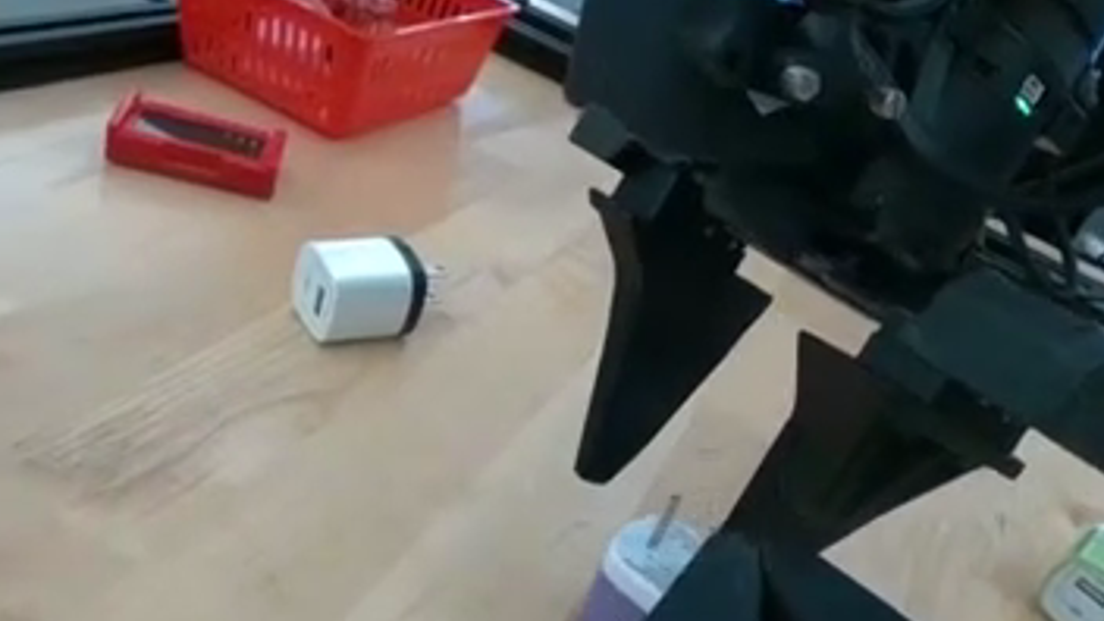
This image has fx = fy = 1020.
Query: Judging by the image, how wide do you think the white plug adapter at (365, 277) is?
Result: Roughly 44mm
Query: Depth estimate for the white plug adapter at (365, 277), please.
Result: Roughly 329mm
